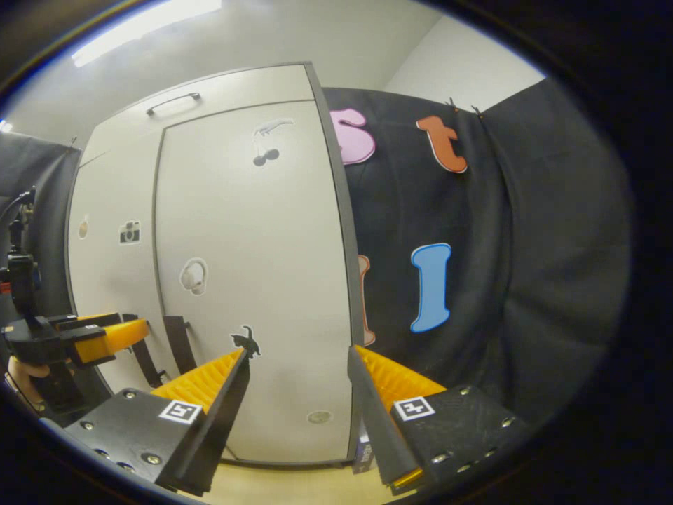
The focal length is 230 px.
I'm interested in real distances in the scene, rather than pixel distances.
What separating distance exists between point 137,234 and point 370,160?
1.838ft

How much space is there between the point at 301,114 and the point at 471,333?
0.836 m

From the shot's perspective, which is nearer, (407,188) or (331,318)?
(331,318)

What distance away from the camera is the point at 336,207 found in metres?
0.259

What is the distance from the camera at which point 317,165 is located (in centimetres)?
25.9

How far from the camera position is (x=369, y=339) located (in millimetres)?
569

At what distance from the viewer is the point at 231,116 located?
0.249 m

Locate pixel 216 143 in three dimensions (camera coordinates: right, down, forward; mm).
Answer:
(-155, -172, 242)

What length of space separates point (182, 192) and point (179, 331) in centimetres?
20.0

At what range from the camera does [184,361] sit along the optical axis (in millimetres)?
196

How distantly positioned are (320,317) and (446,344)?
1.943ft

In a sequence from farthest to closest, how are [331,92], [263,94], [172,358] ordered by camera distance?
1. [331,92]
2. [263,94]
3. [172,358]

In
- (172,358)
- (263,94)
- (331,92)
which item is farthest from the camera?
(331,92)

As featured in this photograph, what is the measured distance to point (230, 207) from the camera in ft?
0.794

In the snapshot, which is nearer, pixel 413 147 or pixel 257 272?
pixel 257 272

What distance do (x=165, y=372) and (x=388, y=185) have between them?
0.659 metres

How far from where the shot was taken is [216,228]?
0.239 metres

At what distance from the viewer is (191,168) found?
0.772 ft

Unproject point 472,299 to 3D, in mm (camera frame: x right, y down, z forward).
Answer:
(455, 165, 632)

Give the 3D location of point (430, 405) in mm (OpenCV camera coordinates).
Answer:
(42, 69, 67)

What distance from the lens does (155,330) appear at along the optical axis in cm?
21.7

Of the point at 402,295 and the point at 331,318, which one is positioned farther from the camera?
the point at 402,295

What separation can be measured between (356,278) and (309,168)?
0.521ft
